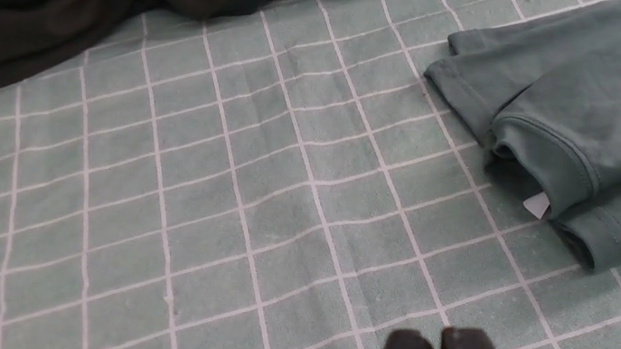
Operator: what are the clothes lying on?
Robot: They're on a creased fabric sheet, possibly a bedspread or tablecloth.
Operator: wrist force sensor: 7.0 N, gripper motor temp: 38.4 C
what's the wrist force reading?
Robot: The wrist force sensor reads 7.0 N.
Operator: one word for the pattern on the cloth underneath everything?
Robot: grid
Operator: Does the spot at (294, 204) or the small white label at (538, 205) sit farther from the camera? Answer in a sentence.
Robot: Of the spot at (294, 204) and the small white label at (538, 205), the one sitting further away is the spot at (294, 204).
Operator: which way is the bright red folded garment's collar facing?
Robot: no red garment, it's grey-green
